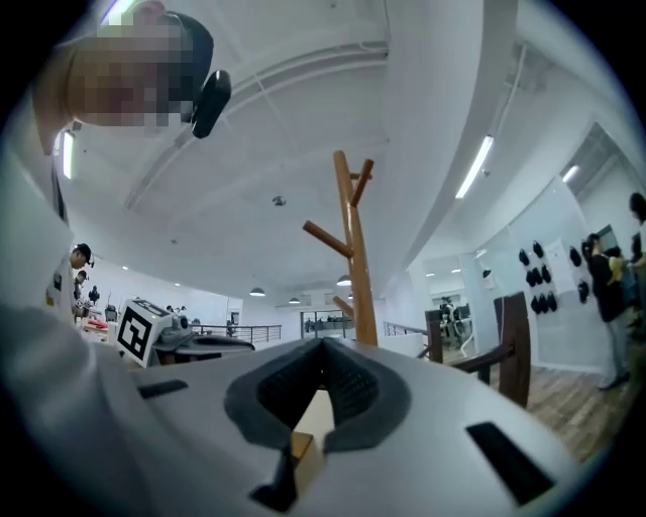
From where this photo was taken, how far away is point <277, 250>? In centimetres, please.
459.1 centimetres
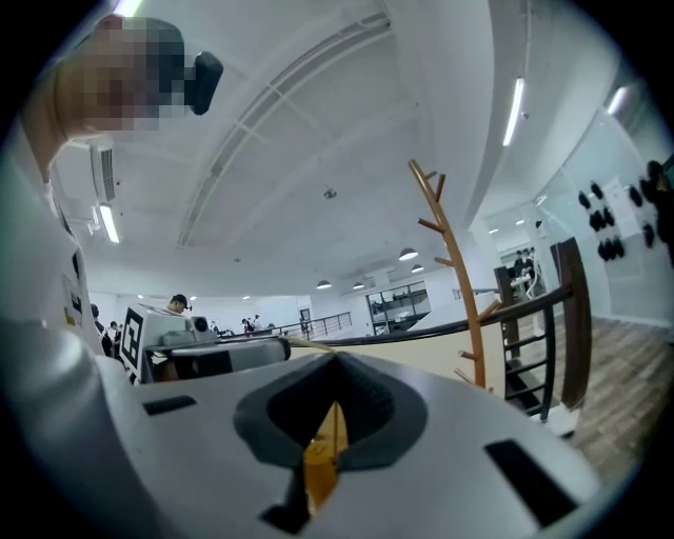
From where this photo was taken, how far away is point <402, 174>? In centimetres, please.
279.9 centimetres
